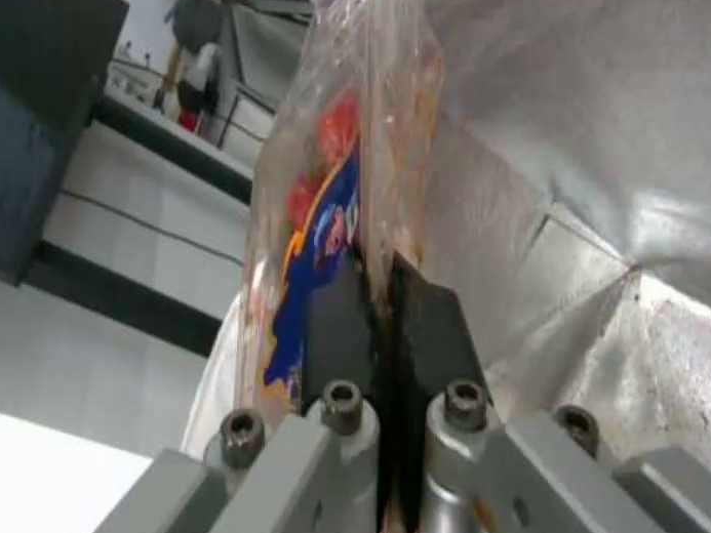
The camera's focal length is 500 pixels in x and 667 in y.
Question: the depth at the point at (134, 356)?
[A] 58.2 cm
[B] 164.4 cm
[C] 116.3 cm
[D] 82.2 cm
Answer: [D] 82.2 cm

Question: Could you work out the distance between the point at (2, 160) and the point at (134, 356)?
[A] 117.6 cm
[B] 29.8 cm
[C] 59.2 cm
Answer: [B] 29.8 cm

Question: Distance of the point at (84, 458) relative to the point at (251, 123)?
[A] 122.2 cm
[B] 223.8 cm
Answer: [A] 122.2 cm

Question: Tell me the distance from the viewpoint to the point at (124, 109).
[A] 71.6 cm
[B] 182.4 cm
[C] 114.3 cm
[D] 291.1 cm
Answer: [C] 114.3 cm

